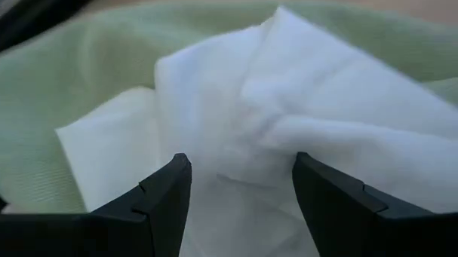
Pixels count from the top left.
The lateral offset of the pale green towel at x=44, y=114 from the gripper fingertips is 5.1 inches to the left.
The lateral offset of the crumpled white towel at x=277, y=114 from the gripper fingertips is 0.7 inches to the right.
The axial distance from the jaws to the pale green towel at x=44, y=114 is 2.4 inches.
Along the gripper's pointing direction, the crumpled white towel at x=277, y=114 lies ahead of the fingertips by 0.6 inches.
